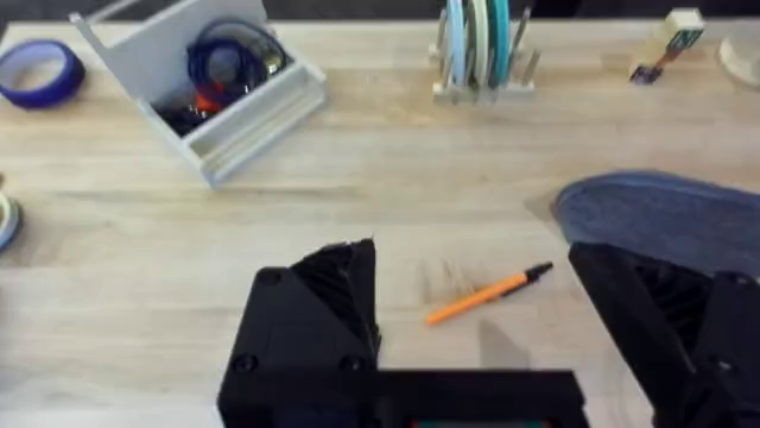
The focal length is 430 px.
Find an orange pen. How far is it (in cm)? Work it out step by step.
Pixel: (487, 293)
Edges: (427, 319), (551, 267)
Size in pixels = √((551 - 427)² + (319 - 267)²) = 134 px
Physical size ≈ 14.2 cm
Distance from the camera = focal length × physical size / size in pixels = 430 × 14.2 / 134 = 45.6 cm
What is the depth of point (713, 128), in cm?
53.3
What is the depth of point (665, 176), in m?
0.389
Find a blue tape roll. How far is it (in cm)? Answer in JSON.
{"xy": [36, 71], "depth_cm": 55.7}
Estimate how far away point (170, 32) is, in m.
0.457
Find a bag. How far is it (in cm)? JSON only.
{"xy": [665, 220], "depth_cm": 40.3}
